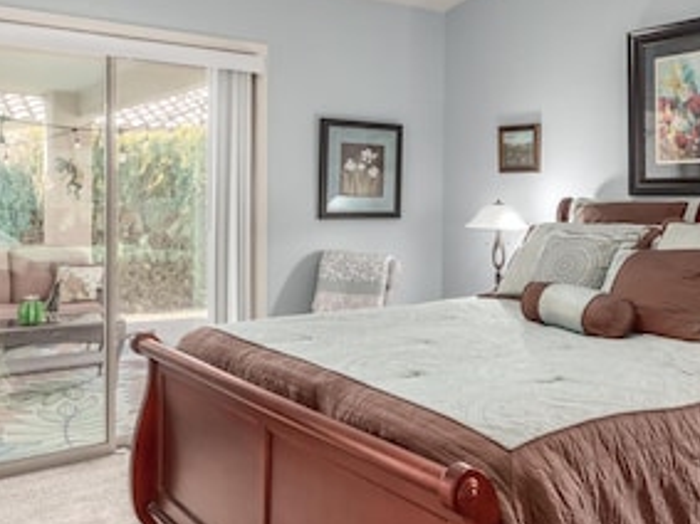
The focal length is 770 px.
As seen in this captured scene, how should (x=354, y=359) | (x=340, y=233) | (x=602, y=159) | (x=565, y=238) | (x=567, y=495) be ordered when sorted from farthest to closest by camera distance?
(x=340, y=233), (x=602, y=159), (x=565, y=238), (x=354, y=359), (x=567, y=495)

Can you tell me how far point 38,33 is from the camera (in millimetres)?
3662

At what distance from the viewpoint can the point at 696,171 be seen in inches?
137

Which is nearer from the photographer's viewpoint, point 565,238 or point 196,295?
point 565,238

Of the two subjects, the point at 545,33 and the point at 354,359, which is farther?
the point at 545,33

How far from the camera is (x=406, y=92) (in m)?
4.91

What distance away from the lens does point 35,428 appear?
13.0ft

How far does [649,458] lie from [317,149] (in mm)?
3186

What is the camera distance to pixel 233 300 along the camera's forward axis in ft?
14.5

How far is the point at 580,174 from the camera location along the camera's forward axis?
4118 millimetres

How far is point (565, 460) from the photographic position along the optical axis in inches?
61.6

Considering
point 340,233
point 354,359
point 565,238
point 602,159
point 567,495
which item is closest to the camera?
point 567,495

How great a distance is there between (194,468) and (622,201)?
2.47 meters

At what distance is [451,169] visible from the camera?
16.6 feet

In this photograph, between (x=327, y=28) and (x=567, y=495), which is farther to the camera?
(x=327, y=28)

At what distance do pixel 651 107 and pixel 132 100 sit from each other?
8.70ft

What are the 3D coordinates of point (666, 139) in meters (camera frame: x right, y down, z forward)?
(1.56, -0.60, 3.60)

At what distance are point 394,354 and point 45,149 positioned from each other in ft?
7.73

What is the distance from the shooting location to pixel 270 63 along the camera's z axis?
4.36 metres

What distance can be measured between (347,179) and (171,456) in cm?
233

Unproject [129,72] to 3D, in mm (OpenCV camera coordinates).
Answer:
(-1114, -979, 3983)

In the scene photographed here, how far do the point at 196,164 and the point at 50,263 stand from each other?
2.94ft

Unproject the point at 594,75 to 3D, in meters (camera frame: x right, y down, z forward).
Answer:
(1.35, -1.03, 4.02)
